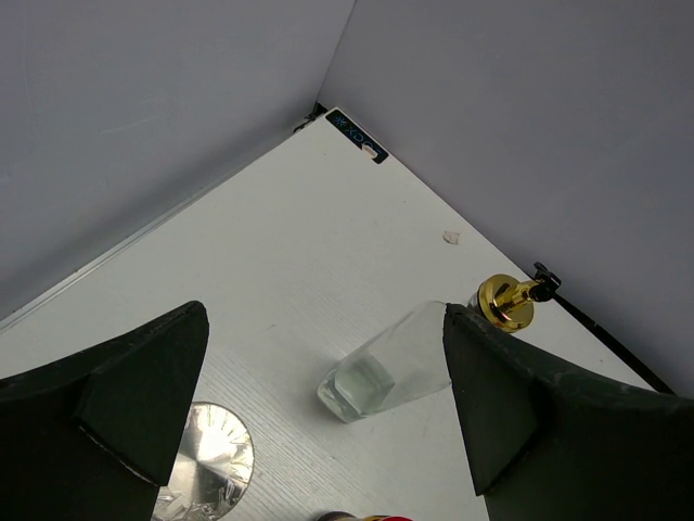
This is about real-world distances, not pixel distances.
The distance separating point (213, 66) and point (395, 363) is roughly 0.327m.
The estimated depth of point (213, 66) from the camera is 0.413m.
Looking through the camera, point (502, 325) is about 0.242m away.
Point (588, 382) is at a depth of 0.079m.
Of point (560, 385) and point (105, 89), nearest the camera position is point (560, 385).
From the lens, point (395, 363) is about 0.325m away.
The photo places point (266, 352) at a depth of 0.451m.
